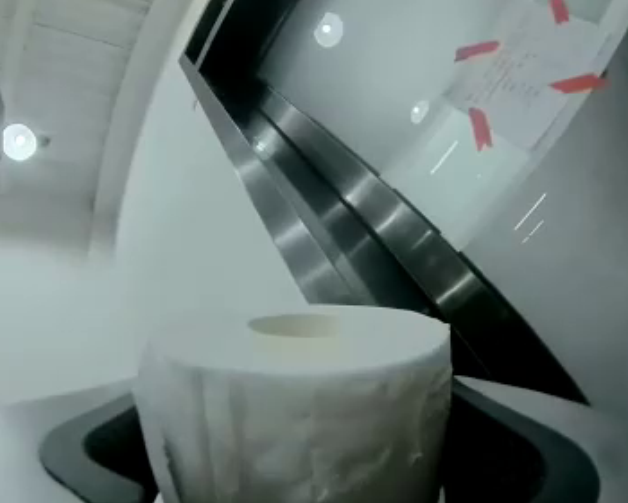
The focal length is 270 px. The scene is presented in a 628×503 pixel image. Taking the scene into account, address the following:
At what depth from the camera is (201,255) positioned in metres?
0.882

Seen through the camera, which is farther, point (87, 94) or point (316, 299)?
point (87, 94)

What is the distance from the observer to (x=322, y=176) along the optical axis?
73.3cm

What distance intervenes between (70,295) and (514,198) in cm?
453.9

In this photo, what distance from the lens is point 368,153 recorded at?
64.4 centimetres

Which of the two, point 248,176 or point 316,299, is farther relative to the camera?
point 248,176

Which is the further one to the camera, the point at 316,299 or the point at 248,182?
the point at 248,182

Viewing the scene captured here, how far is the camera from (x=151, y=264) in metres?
1.449

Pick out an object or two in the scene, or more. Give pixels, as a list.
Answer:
- toilet paper roll (295,421)

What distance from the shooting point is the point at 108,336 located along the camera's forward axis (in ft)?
9.585

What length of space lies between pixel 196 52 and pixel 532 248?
2018mm

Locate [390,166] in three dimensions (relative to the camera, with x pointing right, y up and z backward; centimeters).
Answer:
(17.6, 19.6, -59.6)

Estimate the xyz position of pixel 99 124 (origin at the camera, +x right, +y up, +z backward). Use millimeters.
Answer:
(-3456, 2038, -3438)

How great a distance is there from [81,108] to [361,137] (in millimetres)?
4892

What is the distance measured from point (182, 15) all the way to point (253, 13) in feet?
9.885

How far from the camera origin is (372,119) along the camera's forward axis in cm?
64.2

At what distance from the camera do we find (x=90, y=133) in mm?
3439

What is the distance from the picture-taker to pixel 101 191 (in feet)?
12.585
